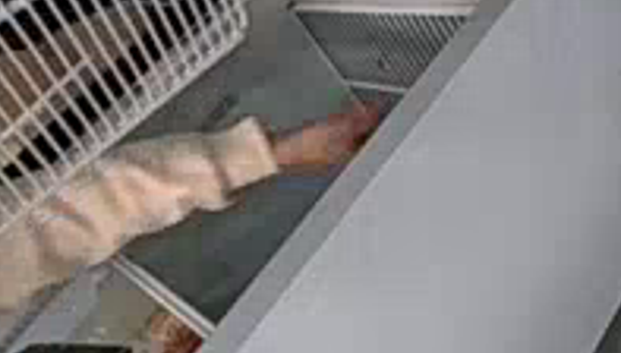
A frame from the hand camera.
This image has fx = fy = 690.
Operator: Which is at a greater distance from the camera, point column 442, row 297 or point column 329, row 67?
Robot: Point column 329, row 67.
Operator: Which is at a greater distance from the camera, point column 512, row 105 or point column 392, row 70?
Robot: Point column 392, row 70.
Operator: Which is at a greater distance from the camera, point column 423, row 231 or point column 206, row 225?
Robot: Point column 206, row 225.
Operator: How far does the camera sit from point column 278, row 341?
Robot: That's 54.3 centimetres.
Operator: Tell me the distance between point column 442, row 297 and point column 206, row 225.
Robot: I'd say 53.1 centimetres.
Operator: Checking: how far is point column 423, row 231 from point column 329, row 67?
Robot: Around 60.1 centimetres, point to point.
